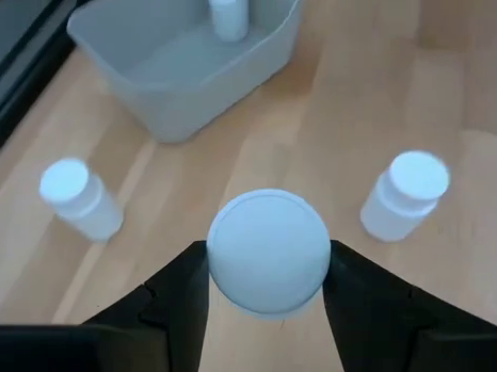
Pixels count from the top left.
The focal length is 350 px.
To push the bottle at 412,186 away from the white cap at 269,238, which side of the bottle at 412,186 does my hand go on, right or left, from the camera's view?
1: left 2: right
Answer: 1
Suppose the bottle at 412,186 and the white cap at 269,238 swapped positions. From the camera's view, which side of the bottle at 412,186 would the white cap at 269,238 sit on, right or left?
1: left 2: right
Answer: 2
When painting this scene from back to front, would the white cap at 269,238 be painted before the bottle at 412,186?
1: yes 2: no
Answer: 2
